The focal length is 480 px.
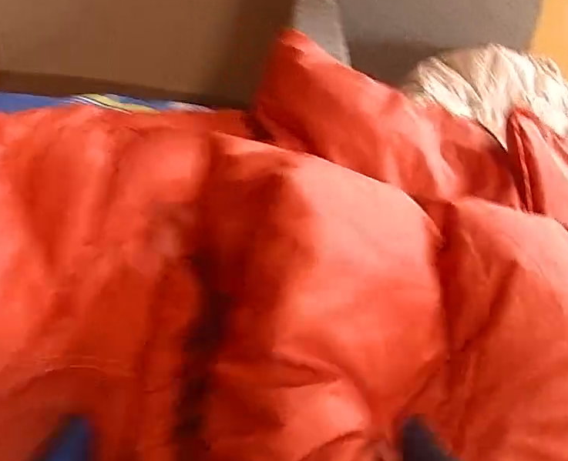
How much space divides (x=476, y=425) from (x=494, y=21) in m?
0.848

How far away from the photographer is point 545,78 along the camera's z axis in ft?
2.146

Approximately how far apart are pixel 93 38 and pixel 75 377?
1314 mm

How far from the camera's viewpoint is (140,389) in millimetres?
113

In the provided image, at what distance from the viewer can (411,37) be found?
2.545 feet

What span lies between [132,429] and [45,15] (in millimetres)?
1386

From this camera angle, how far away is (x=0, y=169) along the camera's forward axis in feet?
0.501

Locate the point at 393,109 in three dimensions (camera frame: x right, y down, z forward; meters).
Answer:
(0.050, -0.055, 0.207)

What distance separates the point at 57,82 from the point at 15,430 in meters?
1.426

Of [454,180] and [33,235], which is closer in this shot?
[33,235]

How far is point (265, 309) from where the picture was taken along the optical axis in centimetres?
10.5

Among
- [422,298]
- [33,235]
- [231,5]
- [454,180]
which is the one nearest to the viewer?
[422,298]

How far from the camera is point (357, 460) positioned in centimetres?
9.3

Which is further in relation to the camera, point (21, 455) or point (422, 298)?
point (422, 298)

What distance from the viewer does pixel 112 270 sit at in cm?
13.6

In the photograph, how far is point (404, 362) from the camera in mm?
110

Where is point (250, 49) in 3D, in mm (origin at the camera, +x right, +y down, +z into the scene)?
(-80, -479, 1186)

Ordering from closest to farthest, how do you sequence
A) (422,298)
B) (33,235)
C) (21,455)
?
(21,455)
(422,298)
(33,235)

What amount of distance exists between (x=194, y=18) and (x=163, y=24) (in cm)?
8.6

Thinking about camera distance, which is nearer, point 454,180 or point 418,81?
point 454,180

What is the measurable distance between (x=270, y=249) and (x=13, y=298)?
75 mm

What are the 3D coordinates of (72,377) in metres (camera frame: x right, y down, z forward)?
(-0.055, 0.037, 0.110)

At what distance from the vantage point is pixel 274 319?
10.2 centimetres
